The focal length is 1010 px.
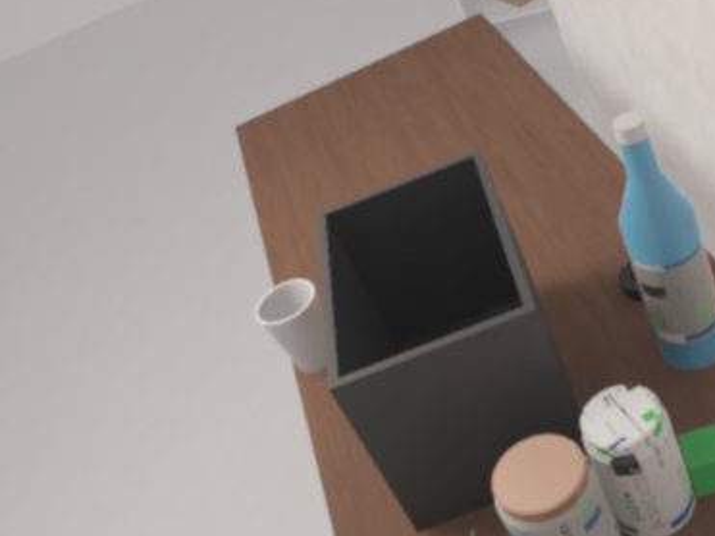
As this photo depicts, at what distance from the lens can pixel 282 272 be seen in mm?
1526

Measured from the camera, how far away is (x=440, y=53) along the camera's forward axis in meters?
1.886

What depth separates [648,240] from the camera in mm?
953

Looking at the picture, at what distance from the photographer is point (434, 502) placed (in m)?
1.025

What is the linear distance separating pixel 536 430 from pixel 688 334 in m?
0.195

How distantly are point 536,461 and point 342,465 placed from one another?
0.356 metres

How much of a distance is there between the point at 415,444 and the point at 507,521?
0.151 m

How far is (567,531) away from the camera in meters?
0.831

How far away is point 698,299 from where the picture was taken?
996mm

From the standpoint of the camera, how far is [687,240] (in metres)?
0.954

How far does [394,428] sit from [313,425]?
295 millimetres

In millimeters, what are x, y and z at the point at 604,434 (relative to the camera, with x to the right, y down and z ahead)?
(213, 145, 863)

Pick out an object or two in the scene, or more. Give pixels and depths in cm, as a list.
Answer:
- jar [638,461]: 85.1 cm
- cube [708,459]: 90.9 cm
- cup [299,328]: 126.5 cm

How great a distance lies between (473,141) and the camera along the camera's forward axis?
1.594 metres

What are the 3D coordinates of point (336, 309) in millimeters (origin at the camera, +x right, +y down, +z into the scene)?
(-20, 42, 1035)
